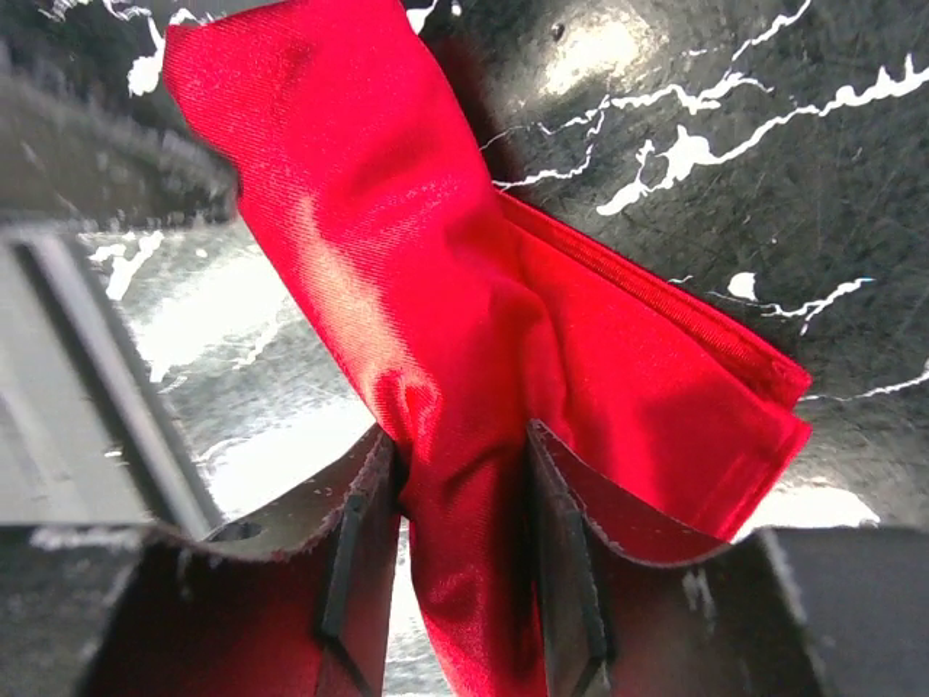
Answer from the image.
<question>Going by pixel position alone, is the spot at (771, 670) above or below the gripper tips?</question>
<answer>In the picture, the spot at (771, 670) is below the gripper tips.</answer>
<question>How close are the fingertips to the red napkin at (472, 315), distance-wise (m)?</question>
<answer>0.04 m in a straight line.</answer>
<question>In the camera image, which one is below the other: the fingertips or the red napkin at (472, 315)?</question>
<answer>The fingertips appear below the red napkin at (472, 315) in the camera image.</answer>
